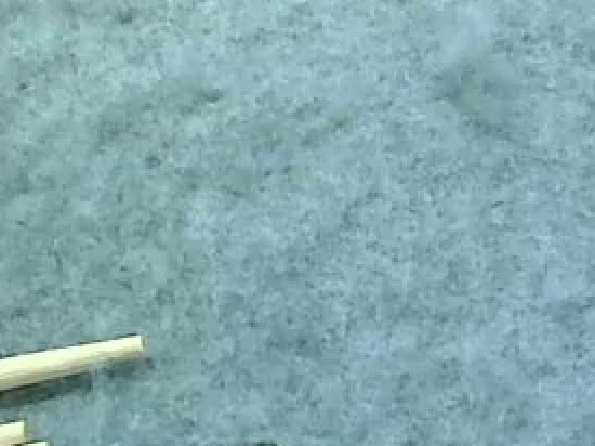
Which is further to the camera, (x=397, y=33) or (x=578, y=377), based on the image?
(x=397, y=33)

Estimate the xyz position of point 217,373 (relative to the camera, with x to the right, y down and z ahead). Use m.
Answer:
(-0.014, 0.027, 0.175)

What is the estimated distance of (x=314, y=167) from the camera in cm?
19.4

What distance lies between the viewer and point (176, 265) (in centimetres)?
18.7

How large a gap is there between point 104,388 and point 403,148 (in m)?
0.074

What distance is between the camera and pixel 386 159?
0.635 ft

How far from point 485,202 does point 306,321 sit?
42mm

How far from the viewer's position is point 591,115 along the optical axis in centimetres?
19.4

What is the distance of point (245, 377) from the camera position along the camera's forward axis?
174mm

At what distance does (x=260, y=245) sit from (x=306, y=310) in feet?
0.053

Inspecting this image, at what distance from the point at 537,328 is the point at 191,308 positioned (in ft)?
0.209

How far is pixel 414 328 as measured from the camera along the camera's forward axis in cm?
17.6

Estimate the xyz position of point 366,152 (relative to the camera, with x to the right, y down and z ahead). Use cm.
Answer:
(1.4, -1.4, 19.5)

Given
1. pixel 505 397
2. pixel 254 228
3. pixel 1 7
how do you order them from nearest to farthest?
pixel 505 397 → pixel 254 228 → pixel 1 7

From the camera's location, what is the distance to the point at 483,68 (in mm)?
202

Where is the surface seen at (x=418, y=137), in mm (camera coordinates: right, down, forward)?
(24, -17, 195)

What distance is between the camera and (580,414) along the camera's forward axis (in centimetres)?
16.6

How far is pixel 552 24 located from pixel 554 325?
6.8cm

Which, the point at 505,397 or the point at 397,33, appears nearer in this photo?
the point at 505,397

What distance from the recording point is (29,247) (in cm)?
19.1

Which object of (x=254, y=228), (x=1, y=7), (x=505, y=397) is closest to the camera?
(x=505, y=397)

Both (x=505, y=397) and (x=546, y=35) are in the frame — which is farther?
(x=546, y=35)

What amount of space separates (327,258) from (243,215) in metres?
0.019
